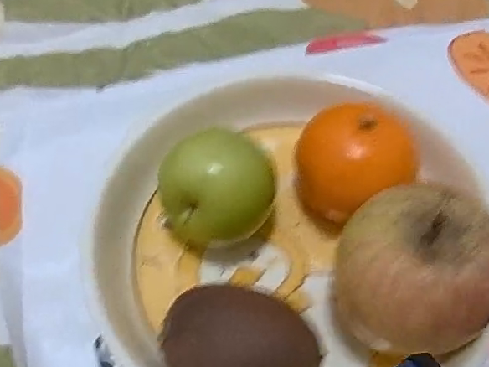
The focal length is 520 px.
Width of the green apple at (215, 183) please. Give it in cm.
The true width of the green apple at (215, 183) is 5.3 cm.
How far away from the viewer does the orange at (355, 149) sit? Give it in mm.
The distance between the lens and the orange at (355, 149) is 218 mm.
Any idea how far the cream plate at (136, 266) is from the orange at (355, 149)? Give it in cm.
The cream plate at (136, 266) and the orange at (355, 149) are 11.7 cm apart.
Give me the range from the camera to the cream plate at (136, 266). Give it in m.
The cream plate at (136, 266) sits 0.249 m from the camera.
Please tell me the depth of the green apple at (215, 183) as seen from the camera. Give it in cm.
Seen from the camera, the green apple at (215, 183) lies at a depth of 22.0 cm.
